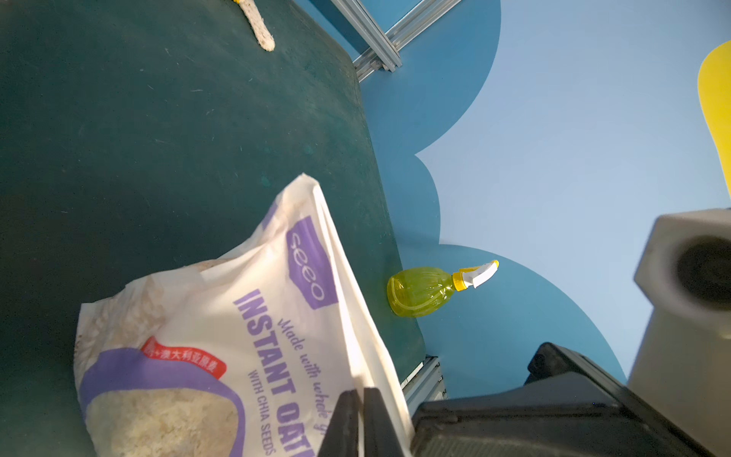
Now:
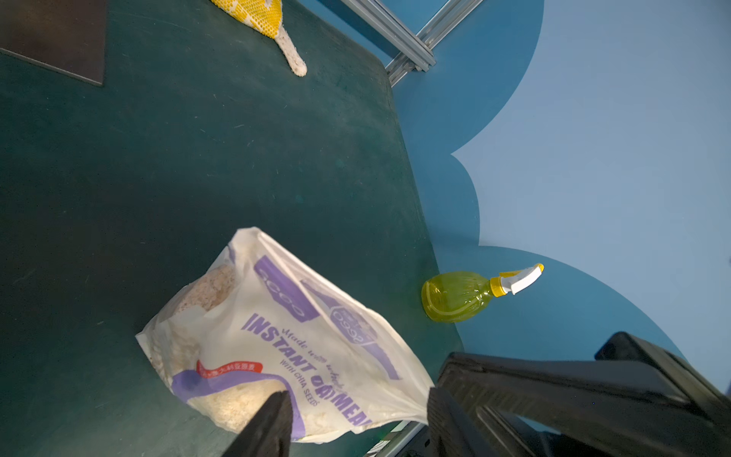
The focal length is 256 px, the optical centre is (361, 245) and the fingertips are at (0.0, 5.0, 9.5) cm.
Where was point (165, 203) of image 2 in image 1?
[99, 165]
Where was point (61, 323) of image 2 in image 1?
out of view
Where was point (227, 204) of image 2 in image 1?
[180, 176]
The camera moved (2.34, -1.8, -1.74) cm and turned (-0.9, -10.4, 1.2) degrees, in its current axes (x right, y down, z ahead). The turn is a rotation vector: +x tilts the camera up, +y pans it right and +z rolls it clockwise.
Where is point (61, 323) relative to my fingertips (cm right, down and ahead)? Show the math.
Same point in image 1: out of view, so can't triangulate
Estimated depth ≈ 18.1 cm
Right of the camera ≈ -21.3 cm
Down from the camera ≈ 5.0 cm
From the fingertips = (right, down, depth) − fingertips = (-21.3, 5.0, 18.1) − (0.0, 5.0, 9.5) = (-21.3, 0.0, 8.6) cm
Would the fingertips close on that exact spot? no
